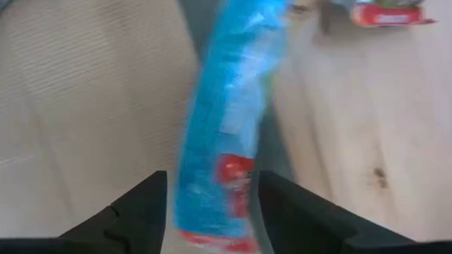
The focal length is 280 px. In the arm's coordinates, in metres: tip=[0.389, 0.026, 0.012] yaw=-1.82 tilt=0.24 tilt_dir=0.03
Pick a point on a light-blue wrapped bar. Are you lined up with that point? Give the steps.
Light-blue wrapped bar: pixel (225, 114)
Spot straight below the gripper: (214, 180)
Error right in the image ≈ 0.004 m
Error up in the image ≈ 0.026 m
Image right, in the arm's axes = (cos(yaw), sin(yaw)) = (cos(-1.82), sin(-1.82)) = (-0.247, -0.969)
Image up, in the arm's axes = (-sin(yaw), cos(yaw)) = (0.969, -0.247)
Move = error right · image right + error up · image up = 0.004 · (-0.247, -0.969) + 0.026 · (0.969, -0.247) = (0.024, -0.010) m
New position = tip + move = (0.389, 0.026) + (0.024, -0.010) = (0.413, 0.016) m
Distance to move = √(0.024² + (-0.010)²) = 0.026 m
Lined up (within 0.02 m)? 0.026 ≥ 0.02, so no
